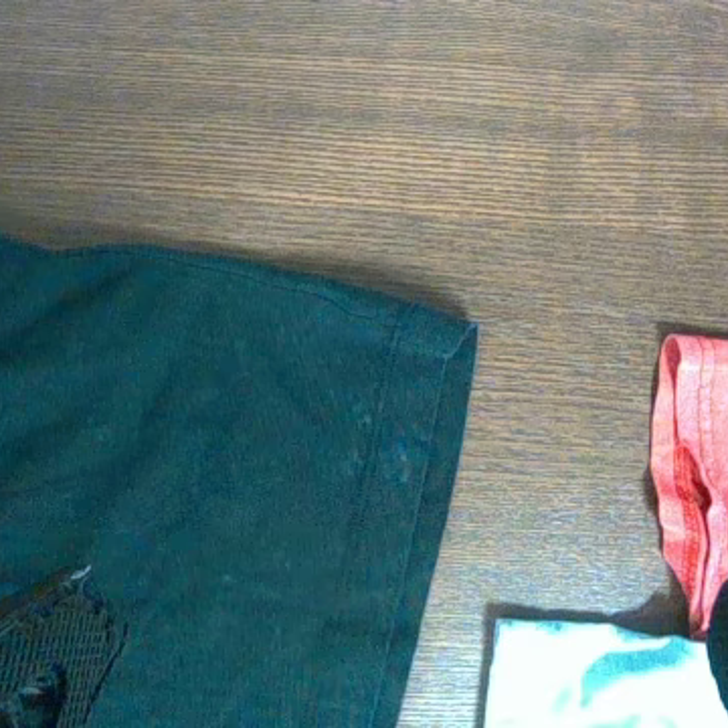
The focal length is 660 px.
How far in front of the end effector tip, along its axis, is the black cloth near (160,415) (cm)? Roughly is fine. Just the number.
14
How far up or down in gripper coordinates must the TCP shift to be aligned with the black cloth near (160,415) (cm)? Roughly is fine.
down by 5
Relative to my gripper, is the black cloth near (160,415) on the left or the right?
left
